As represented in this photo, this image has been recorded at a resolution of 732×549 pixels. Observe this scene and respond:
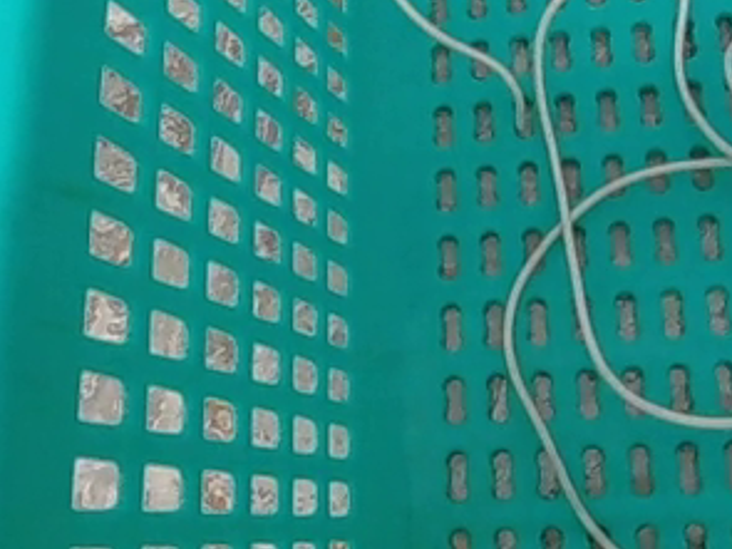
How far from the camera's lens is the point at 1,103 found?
117mm

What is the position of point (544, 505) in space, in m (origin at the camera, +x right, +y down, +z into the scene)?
(0.035, 0.045, 0.190)

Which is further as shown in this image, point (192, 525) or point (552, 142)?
point (552, 142)

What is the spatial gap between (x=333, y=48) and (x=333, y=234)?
4.2 cm

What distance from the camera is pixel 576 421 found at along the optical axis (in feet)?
0.63

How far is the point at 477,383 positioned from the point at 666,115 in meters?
0.07

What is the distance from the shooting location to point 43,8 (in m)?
0.12

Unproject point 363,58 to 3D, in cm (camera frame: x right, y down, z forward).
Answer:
(0.0, -4.8, 21.5)

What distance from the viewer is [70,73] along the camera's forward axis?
125mm

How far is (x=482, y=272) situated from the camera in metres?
0.20

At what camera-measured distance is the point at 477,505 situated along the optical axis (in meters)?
0.19

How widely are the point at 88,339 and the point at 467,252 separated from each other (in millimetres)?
101

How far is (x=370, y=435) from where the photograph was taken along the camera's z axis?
0.19 m

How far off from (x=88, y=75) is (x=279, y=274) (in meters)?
0.05

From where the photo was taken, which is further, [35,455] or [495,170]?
[495,170]

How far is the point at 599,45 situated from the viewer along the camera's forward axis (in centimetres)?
21.4

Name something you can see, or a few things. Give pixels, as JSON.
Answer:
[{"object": "pale white cable", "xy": [509, 353]}]
